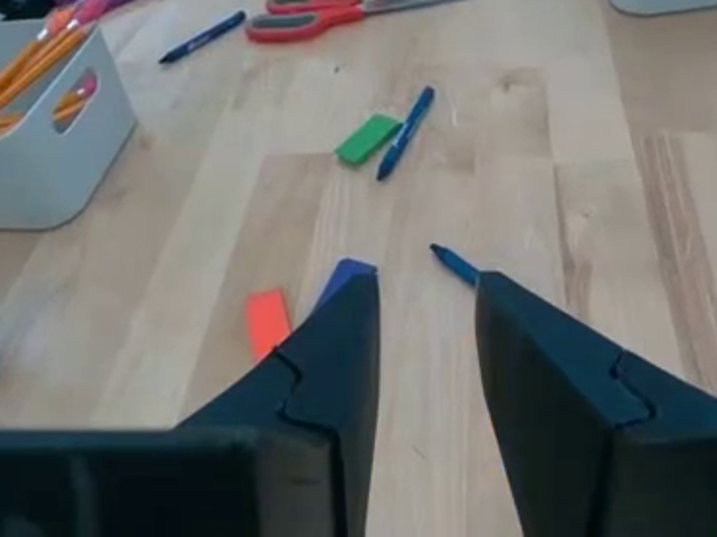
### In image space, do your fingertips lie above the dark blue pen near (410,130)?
No.

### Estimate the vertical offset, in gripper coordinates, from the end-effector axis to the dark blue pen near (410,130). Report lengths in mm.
Go 46 millimetres down.

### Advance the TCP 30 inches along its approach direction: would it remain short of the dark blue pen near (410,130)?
no

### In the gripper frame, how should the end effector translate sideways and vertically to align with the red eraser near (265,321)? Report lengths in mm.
It's 66 millimetres left and 119 millimetres down.

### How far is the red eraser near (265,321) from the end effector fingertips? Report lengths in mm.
Estimated at 233 millimetres.

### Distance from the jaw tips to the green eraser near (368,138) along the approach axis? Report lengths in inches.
Looks like 12.1 inches.

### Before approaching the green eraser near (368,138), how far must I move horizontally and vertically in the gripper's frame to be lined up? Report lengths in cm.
Shift 1.4 centimetres left and 5.1 centimetres down.

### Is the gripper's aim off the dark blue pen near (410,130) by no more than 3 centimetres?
no

